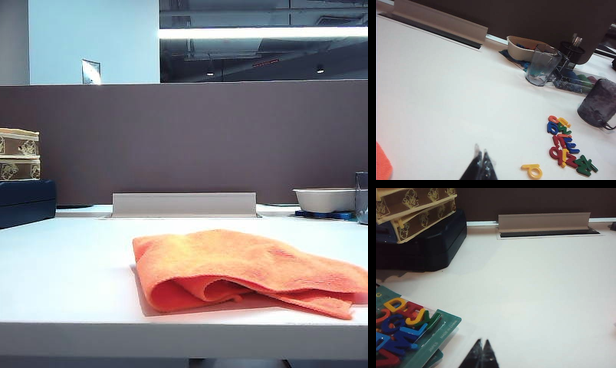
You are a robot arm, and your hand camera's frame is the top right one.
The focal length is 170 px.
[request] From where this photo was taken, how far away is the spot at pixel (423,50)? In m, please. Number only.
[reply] 0.481
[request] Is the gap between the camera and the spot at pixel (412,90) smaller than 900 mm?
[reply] yes
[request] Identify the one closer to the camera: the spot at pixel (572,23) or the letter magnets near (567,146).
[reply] letter magnets near (567,146)
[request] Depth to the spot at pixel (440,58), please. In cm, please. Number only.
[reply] 47.5
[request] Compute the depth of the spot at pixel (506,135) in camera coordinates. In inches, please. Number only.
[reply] 12.6
